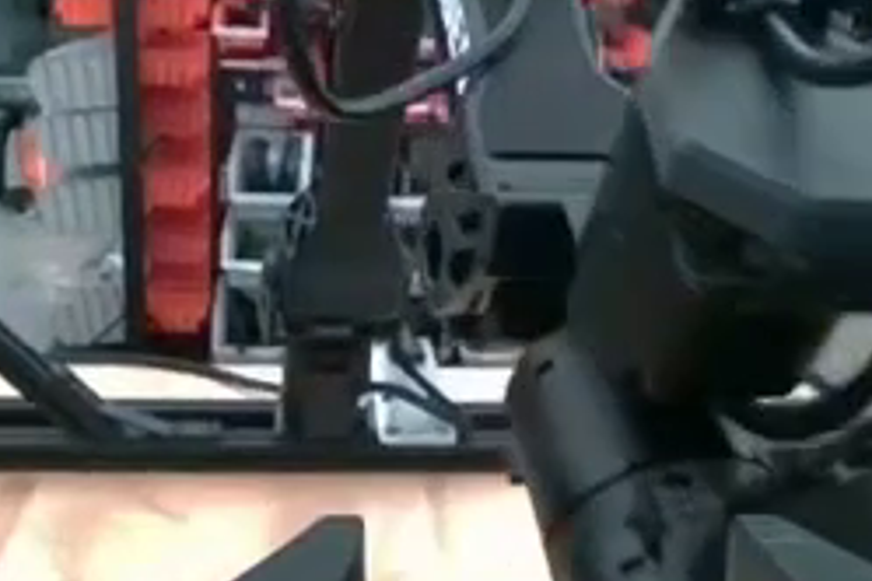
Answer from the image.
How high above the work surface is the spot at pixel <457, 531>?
Its height is 0.0 cm.

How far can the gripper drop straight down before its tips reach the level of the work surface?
I'd estimate 27.4 cm.

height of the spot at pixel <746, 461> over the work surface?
Its height is 22.8 cm.

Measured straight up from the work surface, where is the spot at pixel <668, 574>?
It's 21.3 cm up.

